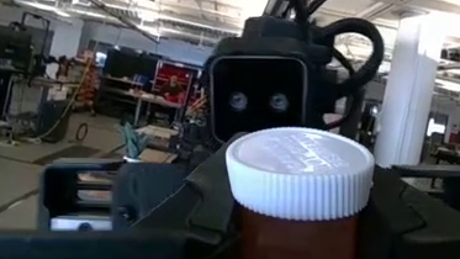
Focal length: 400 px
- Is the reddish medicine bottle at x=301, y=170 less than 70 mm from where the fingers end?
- yes
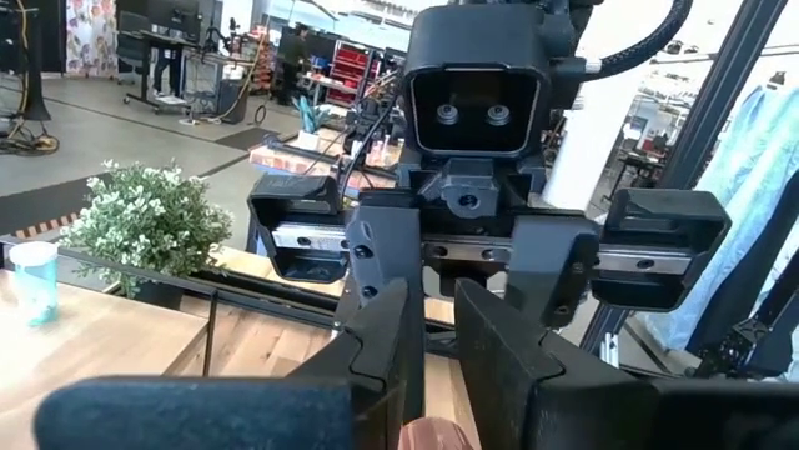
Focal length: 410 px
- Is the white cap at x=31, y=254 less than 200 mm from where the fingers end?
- no
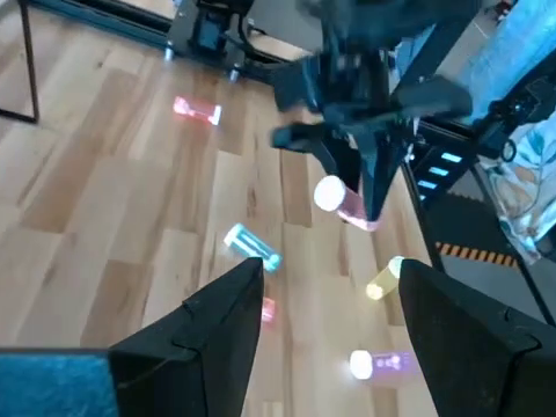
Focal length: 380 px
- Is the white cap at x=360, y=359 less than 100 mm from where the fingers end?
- no
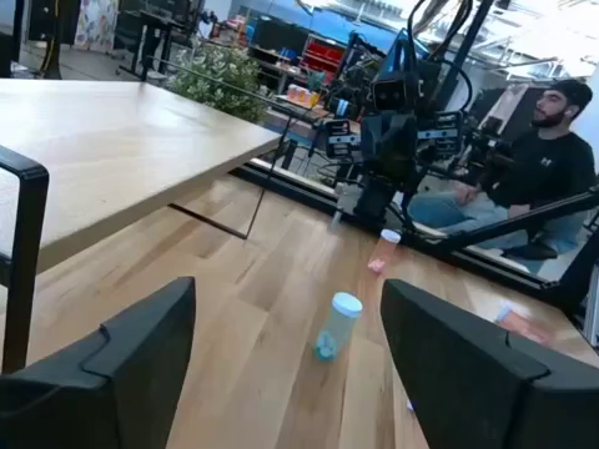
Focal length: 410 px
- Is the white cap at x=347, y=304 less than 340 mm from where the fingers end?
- yes
